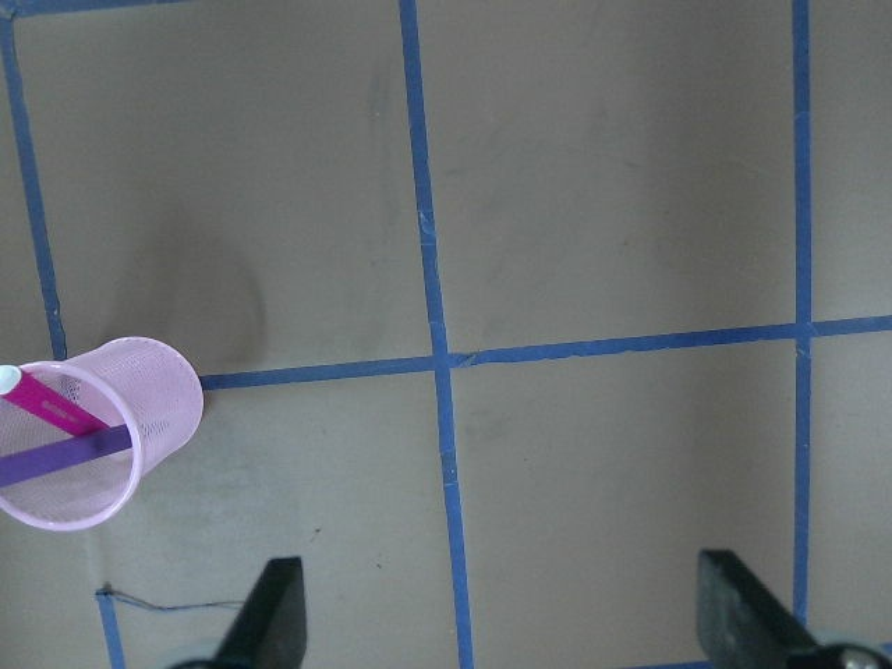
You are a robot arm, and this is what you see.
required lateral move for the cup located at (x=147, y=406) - left
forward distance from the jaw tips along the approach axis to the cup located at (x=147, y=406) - 19.5 cm
